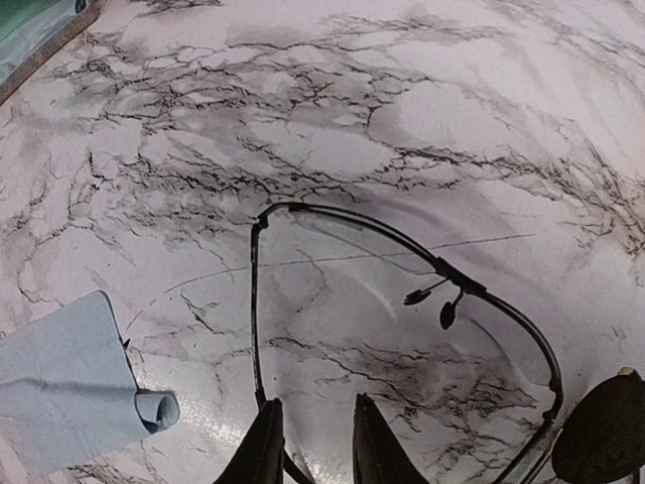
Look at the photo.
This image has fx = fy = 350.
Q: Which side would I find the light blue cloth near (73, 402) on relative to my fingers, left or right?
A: left
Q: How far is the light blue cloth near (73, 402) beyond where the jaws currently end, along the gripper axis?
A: 3.0 cm
